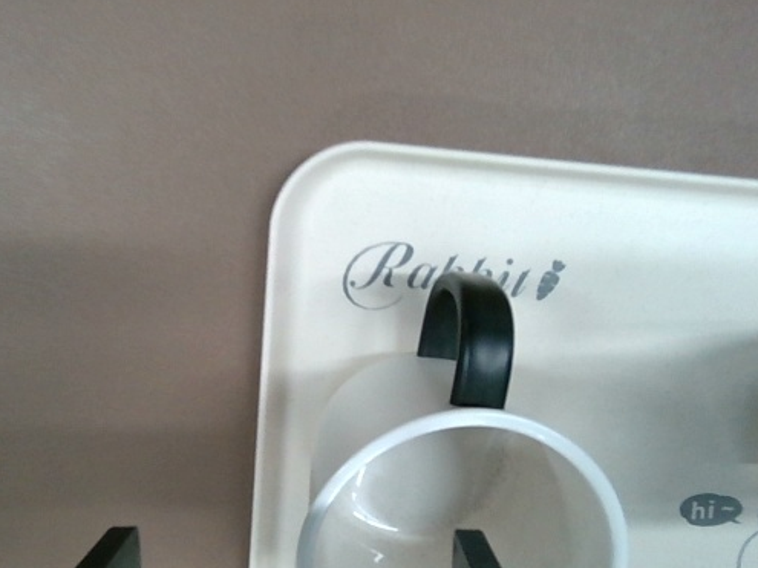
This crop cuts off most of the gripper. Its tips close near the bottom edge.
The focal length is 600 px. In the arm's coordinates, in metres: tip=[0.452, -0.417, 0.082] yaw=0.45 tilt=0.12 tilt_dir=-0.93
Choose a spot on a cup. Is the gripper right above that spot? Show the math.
Cup: at (421, 457)
Going straight down, the gripper lands at: (295, 566)
Gap right in the image ≈ 0.050 m
Gap up in the image ≈ -0.005 m, after correcting for the viewing angle (in raw pixels, the point is above the landing spot)
Image right, in the arm's axes = (cos(yaw), sin(yaw)) = (cos(0.45), sin(0.45)) = (0.900, 0.435)
Image up, in the arm's axes = (-sin(yaw), cos(yaw)) = (-0.435, 0.900)
Move = gap right · image right + gap up · image up = 0.050 · (0.900, 0.435) + (-0.005) · (-0.435, 0.900) = (0.047, 0.017) m
New position = tip + move = (0.452, -0.417) + (0.047, 0.017) = (0.499, -0.400) m
Length of the move = √(0.047² + 0.017²) = 0.050 m
Lined up (within 0.02 m)? 0.050 ≥ 0.02, so no
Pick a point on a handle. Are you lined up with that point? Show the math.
Handle: at (469, 328)
Going straight down, the gripper lands at: (295, 566)
Gap right in the image ≈ 0.049 m
Gap up in the image ≈ 0.063 m
Image right, in the arm's axes = (cos(yaw), sin(yaw)) = (cos(0.45), sin(0.45)) = (0.900, 0.435)
Image up, in the arm's axes = (-sin(yaw), cos(yaw)) = (-0.435, 0.900)
Move = gap right · image right + gap up · image up = 0.049 · (0.900, 0.435) + 0.063 · (-0.435, 0.900) = (0.017, 0.078) m
New position = tip + move = (0.452, -0.417) + (0.017, 0.078) = (0.469, -0.339) m
Length of the move = √(0.017² + 0.078²) = 0.080 m
Lined up (within 0.02 m)? 0.080 ≥ 0.02, so no
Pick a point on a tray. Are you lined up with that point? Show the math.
Tray: at (656, 285)
Going straight down, the gripper lands at: (295, 566)
Gap right in the image ≈ 0.143 m
Gap up in the image ≈ 0.064 m
Image right, in the arm's axes = (cos(yaw), sin(yaw)) = (cos(0.45), sin(0.45)) = (0.900, 0.435)
Image up, in the arm's axes = (-sin(yaw), cos(yaw)) = (-0.435, 0.900)
Move = gap right · image right + gap up · image up = 0.143 · (0.900, 0.435) + 0.064 · (-0.435, 0.900) = (0.101, 0.120) m
New position = tip + move = (0.452, -0.417) + (0.101, 0.120) = (0.553, -0.297) m
Length of the move = √(0.101² + 0.120²) = 0.157 m
Lined up (within 0.02 m)? 0.157 ≥ 0.02, so no
